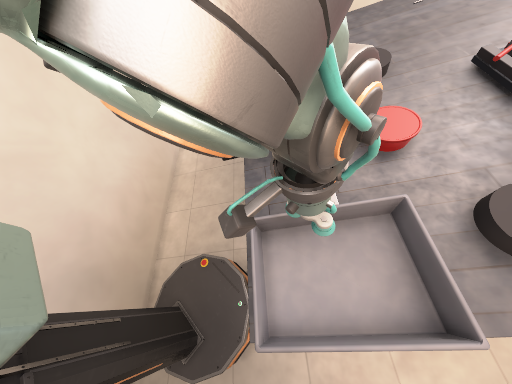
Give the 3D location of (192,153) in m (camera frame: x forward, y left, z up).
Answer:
(1.976, 0.674, 0.409)

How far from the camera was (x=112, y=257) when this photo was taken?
1.138 meters

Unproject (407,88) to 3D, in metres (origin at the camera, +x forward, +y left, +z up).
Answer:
(0.703, -0.572, 0.391)

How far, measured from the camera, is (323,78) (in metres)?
0.062

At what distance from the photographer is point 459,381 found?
0.801m

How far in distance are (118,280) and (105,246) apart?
0.230 m

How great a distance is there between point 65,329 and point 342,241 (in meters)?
0.777

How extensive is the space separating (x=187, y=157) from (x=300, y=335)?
188.0 centimetres

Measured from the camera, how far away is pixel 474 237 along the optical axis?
43.6cm

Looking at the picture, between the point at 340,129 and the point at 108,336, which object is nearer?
the point at 340,129

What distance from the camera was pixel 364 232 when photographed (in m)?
0.495

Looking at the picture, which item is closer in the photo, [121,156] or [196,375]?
[196,375]

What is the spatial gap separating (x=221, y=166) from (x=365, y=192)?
55.44 inches

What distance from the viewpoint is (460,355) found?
83.5 cm

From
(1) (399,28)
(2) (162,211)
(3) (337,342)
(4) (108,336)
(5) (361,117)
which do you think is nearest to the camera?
(5) (361,117)

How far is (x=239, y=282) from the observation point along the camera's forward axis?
985mm

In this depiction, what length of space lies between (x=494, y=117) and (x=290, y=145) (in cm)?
86.2

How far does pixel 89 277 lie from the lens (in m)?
1.000

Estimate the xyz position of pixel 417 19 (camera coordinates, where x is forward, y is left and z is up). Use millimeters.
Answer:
(892, -773, 826)

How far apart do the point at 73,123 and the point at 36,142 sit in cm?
23.2

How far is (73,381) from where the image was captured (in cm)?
42.9

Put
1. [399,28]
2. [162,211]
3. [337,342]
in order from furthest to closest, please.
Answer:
[162,211] > [399,28] > [337,342]
